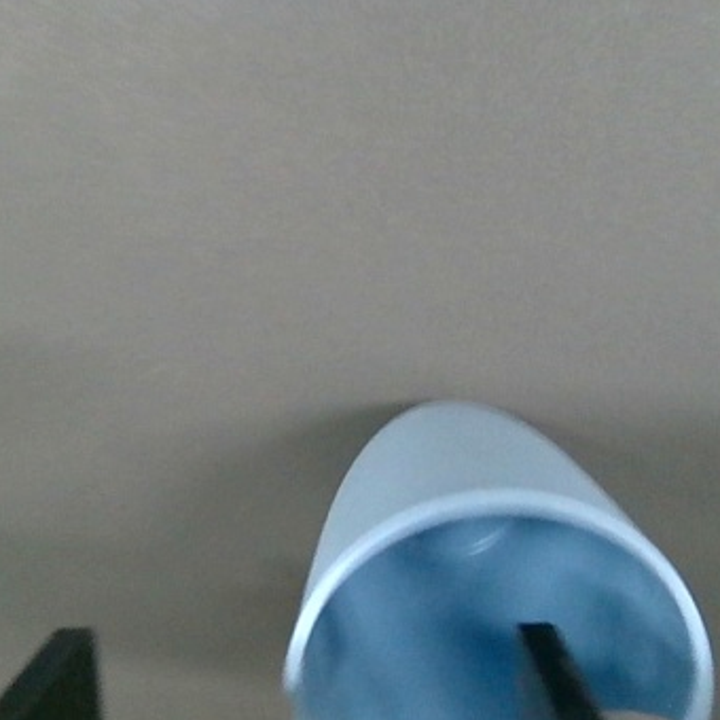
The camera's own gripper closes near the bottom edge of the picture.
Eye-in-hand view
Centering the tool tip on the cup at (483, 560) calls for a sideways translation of 4 centimetres to the right.
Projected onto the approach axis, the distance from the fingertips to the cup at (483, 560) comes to 5 centimetres.
